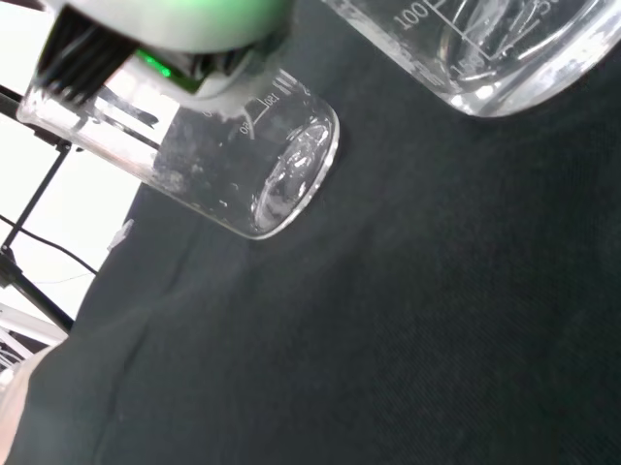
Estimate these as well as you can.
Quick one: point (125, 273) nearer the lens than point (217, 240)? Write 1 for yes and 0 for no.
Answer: 0
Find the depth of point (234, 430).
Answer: roughly 17.5 cm
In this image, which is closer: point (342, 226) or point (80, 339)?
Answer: point (342, 226)
